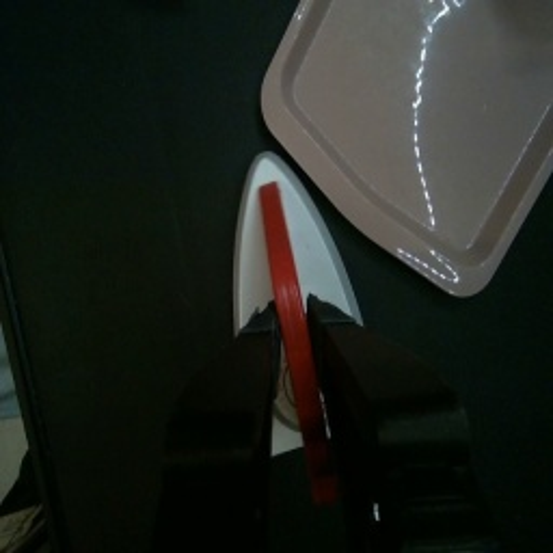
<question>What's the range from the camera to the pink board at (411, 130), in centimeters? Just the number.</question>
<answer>18.8</answer>
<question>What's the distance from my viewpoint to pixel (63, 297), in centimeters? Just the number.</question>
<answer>19.5</answer>
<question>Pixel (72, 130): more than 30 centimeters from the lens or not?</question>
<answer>no</answer>
